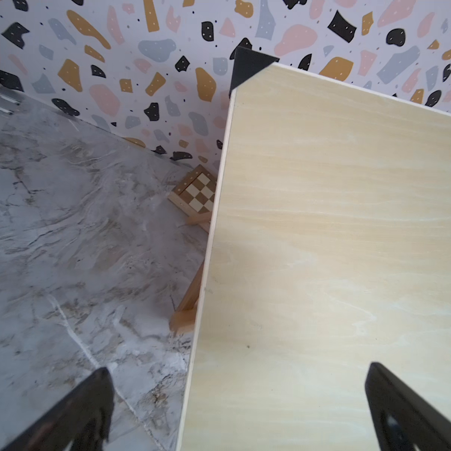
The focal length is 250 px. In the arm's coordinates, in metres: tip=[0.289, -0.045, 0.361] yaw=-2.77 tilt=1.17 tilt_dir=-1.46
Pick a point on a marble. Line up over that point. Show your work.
Marble: at (40, 285)
Going straight down, the gripper lands at: (106, 418)
Gap right in the image ≈ -0.130 m
Gap up in the image ≈ 0.147 m
Image right, in the arm's axes = (cos(yaw), sin(yaw)) = (cos(-2.77), sin(-2.77)) = (-0.932, -0.363)
Image up, in the arm's axes = (-sin(yaw), cos(yaw)) = (0.363, -0.932)
Move = gap right × image right + gap up × image up = -0.130 × (-0.932, -0.363) + 0.147 × (0.363, -0.932) = (0.175, -0.090) m
Goal = tip + move = (0.289, -0.045) + (0.175, -0.090) = (0.464, -0.135) m
Length of the move = √(0.175² + (-0.090)²) = 0.197 m
Lined up to begin with (within 0.02 m)? 0.197 ≥ 0.02, so no
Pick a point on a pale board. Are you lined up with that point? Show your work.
Pale board: at (406, 245)
Going straight down, the gripper lands at: (106, 418)
Gap right in the image ≈ 0.145 m
Gap up in the image ≈ 0.097 m
Image right, in the arm's axes = (cos(yaw), sin(yaw)) = (cos(-2.77), sin(-2.77)) = (-0.932, -0.363)
Image up, in the arm's axes = (-sin(yaw), cos(yaw)) = (0.363, -0.932)
Move = gap right × image right + gap up × image up = 0.145 × (-0.932, -0.363) + 0.097 × (0.363, -0.932) = (-0.100, -0.143) m
Goal = tip + move = (0.289, -0.045) + (-0.100, -0.143) = (0.189, -0.188) m
Length of the move = √((-0.100)² + (-0.143)²) = 0.174 m
Lined up (within 0.02 m)? 0.174 ≥ 0.02, so no
